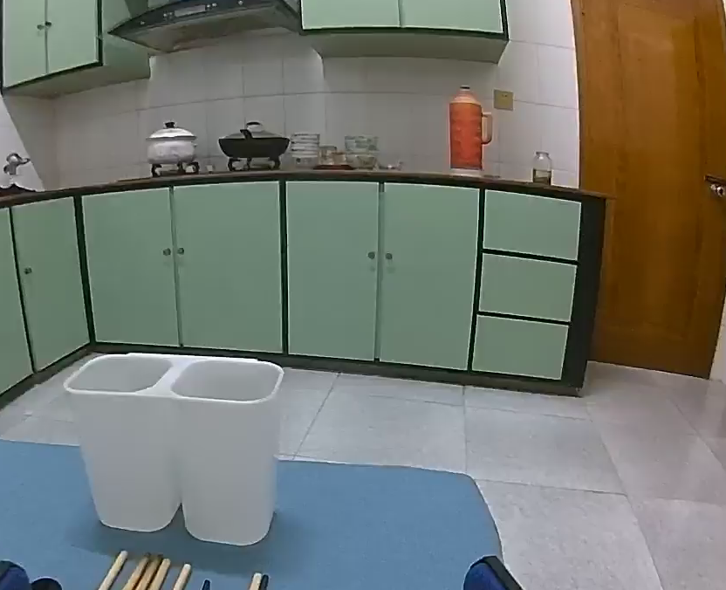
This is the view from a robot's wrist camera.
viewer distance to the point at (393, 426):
5.5 feet.
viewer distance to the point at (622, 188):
7.5 feet.
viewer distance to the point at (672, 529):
3.8 feet.
